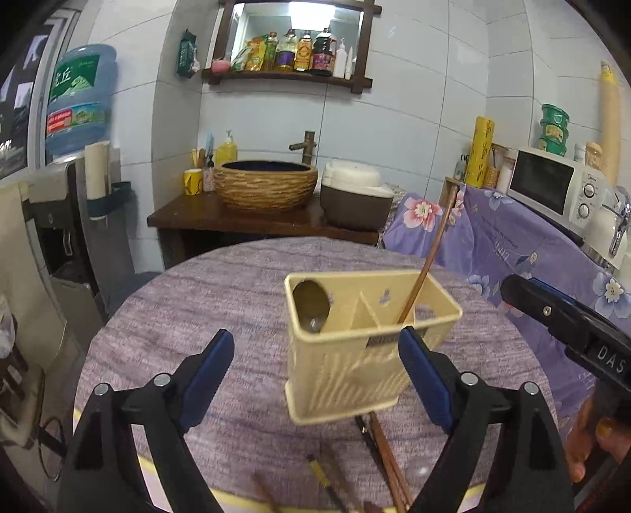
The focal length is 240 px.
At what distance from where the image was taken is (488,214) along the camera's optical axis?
790mm

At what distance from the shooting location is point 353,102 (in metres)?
0.926

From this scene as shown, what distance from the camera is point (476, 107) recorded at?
2.949ft

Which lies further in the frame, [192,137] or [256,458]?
[192,137]

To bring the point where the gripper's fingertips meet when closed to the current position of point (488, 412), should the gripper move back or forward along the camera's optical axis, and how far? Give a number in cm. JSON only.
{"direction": "back", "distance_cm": 7.8}

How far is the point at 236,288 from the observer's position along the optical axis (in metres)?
0.414

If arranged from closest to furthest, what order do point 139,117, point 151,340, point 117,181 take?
point 151,340 → point 139,117 → point 117,181

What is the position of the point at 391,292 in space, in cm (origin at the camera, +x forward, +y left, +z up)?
(23.0, -7.5, -2.7)

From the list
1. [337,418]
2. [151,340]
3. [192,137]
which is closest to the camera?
[337,418]

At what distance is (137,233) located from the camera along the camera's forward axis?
760 mm

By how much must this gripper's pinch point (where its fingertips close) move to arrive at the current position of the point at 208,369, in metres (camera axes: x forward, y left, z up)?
(-0.046, 0.043, -0.007)

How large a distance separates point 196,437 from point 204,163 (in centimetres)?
108.5

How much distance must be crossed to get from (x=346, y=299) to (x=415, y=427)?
18.4 centimetres

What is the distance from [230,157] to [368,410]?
107.4cm

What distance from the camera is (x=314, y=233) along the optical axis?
733 millimetres

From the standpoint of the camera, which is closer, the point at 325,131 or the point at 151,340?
the point at 151,340

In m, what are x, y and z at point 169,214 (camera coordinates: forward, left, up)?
(0.711, 0.505, 0.175)

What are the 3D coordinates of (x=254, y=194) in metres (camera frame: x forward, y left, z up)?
(0.709, 0.190, 0.216)

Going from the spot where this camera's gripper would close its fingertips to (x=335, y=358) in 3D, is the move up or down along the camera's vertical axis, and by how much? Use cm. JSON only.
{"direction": "down", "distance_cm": 3.1}

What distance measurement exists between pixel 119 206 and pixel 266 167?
63.4 cm

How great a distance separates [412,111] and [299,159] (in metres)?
0.618

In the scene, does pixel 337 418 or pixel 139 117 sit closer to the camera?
pixel 337 418

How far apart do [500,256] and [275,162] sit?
3.268ft

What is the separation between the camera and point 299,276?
0.198 m

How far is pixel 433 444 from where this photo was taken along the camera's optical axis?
199 mm

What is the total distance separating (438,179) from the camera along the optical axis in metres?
1.123

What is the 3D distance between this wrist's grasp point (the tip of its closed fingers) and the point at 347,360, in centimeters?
5.5
